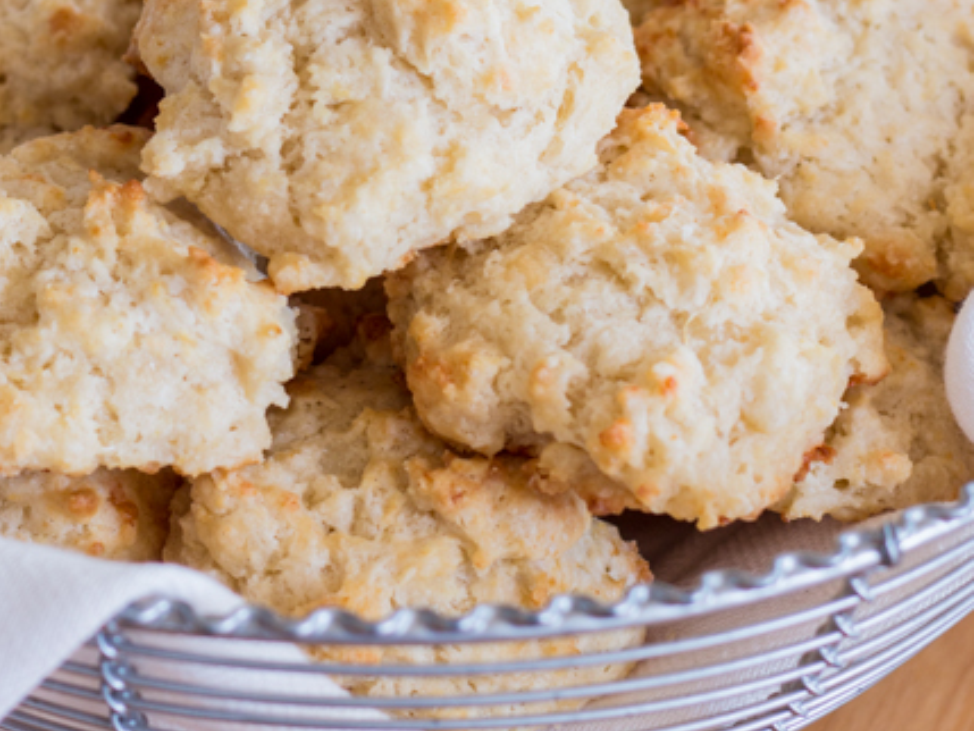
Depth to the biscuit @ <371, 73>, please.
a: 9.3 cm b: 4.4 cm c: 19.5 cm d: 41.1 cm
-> d
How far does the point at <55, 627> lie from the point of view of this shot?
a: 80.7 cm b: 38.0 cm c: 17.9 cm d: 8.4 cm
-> b
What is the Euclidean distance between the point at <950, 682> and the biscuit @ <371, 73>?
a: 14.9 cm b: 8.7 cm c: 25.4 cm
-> a
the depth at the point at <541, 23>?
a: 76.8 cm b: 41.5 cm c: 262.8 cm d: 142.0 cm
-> b
